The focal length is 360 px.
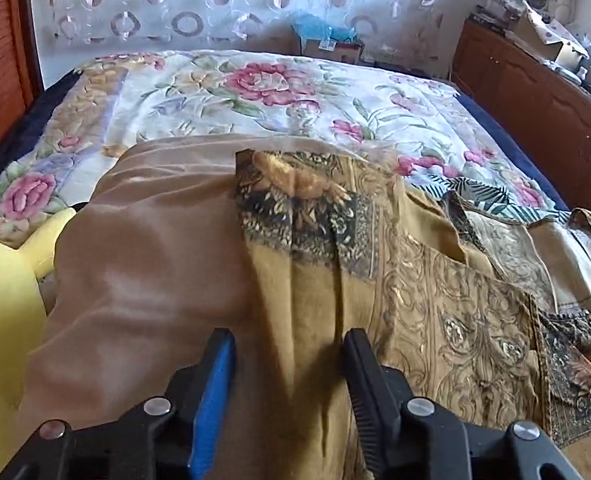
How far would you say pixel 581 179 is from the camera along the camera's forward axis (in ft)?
3.689

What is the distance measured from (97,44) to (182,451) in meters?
2.002

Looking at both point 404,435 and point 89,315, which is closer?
point 404,435

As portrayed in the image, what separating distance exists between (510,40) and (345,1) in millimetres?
878

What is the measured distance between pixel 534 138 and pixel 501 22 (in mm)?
699

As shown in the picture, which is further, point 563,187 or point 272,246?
point 563,187

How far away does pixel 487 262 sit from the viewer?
8.22 inches

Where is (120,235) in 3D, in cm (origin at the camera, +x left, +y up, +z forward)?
(7.3, 0.2, 13.9)

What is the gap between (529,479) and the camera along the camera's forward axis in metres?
0.046

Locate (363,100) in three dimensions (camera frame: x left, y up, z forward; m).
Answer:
(-0.196, 0.399, 0.971)

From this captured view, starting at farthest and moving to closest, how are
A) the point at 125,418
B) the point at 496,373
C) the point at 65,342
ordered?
the point at 496,373
the point at 65,342
the point at 125,418

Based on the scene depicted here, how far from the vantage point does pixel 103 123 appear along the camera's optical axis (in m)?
0.669

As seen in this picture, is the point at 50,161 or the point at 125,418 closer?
the point at 125,418

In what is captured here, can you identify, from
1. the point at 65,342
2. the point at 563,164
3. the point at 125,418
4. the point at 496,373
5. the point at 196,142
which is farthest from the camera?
the point at 563,164

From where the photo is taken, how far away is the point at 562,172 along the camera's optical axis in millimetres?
1225

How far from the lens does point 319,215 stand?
0.454ft

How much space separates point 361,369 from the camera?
89 millimetres

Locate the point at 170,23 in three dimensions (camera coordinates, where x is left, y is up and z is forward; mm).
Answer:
(603, 1072, 1469)

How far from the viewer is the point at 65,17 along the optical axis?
4.243ft

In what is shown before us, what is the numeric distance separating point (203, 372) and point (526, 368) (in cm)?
16.2

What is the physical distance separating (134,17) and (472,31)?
1818 millimetres

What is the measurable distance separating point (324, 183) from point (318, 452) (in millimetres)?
105

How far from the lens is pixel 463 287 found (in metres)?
0.177
